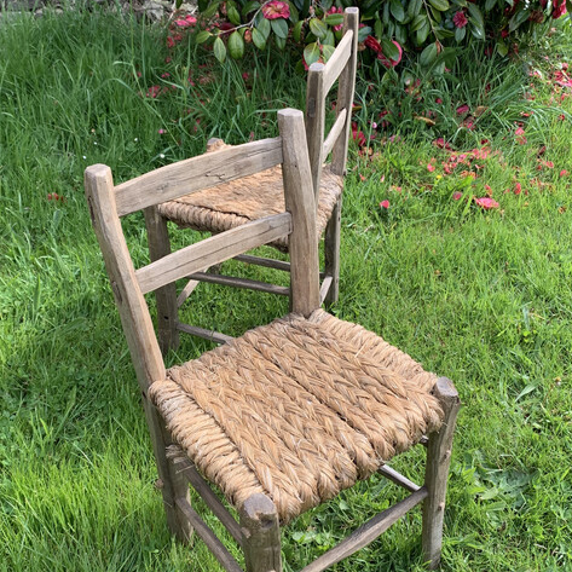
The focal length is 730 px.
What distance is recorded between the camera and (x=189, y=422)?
5.00 ft

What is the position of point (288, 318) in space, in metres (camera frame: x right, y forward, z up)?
(0.01, 1.81, -0.08)

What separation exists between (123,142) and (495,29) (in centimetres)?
190

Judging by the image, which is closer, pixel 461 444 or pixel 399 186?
pixel 461 444

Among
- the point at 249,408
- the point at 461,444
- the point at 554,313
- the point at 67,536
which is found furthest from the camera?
the point at 554,313

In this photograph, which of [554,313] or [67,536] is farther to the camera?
[554,313]

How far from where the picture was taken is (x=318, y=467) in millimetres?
1432

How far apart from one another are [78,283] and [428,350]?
128 cm

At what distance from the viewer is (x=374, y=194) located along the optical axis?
10.1ft

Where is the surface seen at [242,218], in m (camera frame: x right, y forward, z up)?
(-0.13, 2.12, 0.20)

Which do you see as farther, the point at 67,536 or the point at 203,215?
the point at 203,215

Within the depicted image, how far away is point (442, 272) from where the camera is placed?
9.03 feet

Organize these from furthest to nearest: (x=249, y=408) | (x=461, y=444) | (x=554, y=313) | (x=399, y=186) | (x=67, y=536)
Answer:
(x=399, y=186)
(x=554, y=313)
(x=461, y=444)
(x=67, y=536)
(x=249, y=408)

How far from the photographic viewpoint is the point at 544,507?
1.97 metres

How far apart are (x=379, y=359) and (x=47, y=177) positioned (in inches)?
77.6

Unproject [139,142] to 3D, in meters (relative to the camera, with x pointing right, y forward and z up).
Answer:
(-0.65, 3.25, 0.64)

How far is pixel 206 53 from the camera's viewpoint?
11.9 ft

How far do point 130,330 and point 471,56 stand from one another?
2730 mm

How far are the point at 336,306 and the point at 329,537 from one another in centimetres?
94

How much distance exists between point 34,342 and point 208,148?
0.89m

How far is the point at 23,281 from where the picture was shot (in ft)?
8.85

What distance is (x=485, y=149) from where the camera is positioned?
334cm

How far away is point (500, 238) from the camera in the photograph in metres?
2.88
